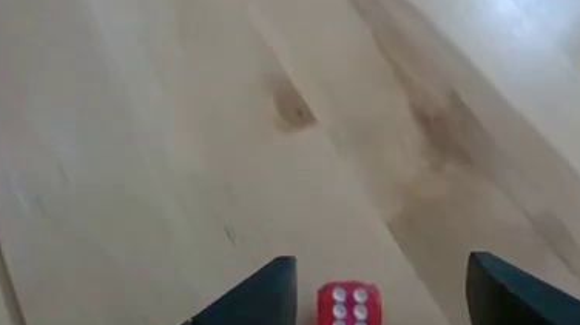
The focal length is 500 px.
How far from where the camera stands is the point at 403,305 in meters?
0.117

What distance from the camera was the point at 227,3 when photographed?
16.9 cm

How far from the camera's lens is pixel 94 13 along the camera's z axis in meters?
0.166

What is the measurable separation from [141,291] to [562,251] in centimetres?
10.6

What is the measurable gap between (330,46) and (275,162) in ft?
0.151

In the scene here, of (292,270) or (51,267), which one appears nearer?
(292,270)

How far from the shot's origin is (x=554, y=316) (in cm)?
6.9

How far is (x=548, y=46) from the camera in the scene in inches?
6.45

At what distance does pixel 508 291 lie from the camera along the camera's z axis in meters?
0.080

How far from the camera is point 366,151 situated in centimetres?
14.0

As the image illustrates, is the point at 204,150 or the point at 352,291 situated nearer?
the point at 352,291

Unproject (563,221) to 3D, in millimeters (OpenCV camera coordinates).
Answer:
(75, 16, 130)

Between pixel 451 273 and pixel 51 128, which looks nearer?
pixel 451 273

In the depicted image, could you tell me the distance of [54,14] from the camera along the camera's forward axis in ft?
0.541

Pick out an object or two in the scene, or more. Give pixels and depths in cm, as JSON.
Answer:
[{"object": "tiny red die", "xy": [347, 319], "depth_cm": 10.2}]

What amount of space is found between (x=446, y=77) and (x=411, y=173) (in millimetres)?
38

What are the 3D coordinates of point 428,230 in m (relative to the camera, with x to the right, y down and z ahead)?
(0.036, 0.018, 0.128)
